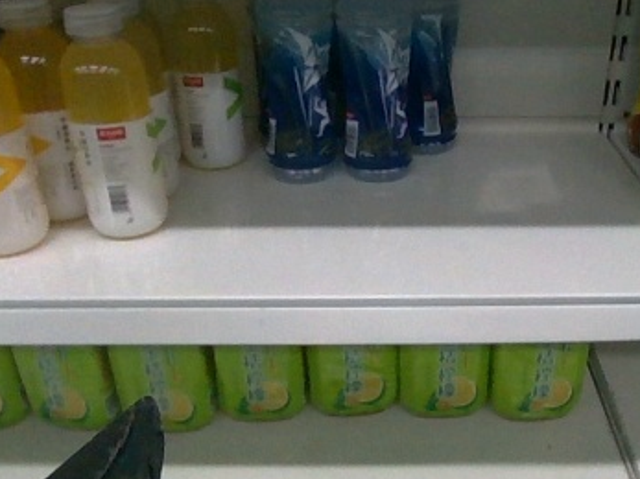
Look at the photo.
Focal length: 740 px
| pixel (50, 220) z-depth | 66.0 cm |
| pixel (347, 225) distance from viewpoint | 64.2 cm |
| range pixel (323, 10) to pixel (332, 175) | 15.7 cm |
| far object pixel (419, 420) vs pixel (323, 10) | pixel (419, 420) |
| pixel (222, 406) camera depth | 79.6 cm |
| pixel (332, 175) range from camera | 72.8 cm |
| range to pixel (463, 67) | 79.3 cm |
